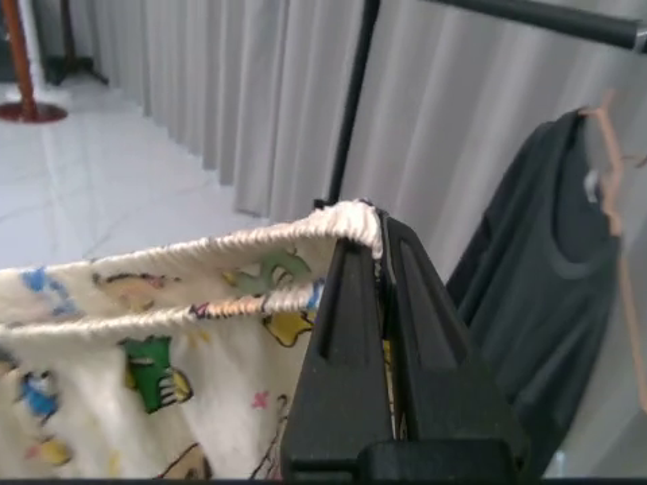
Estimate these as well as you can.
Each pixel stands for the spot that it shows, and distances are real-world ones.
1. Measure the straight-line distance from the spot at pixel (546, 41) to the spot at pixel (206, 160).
1.93 m
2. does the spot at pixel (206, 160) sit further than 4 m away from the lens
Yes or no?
No
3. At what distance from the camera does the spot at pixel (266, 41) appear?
1.86 m
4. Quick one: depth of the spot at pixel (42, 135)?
2.53 m
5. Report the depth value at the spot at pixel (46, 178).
2.16 m
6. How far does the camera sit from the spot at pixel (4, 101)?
2.83 m
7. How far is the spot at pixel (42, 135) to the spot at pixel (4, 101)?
0.60 m
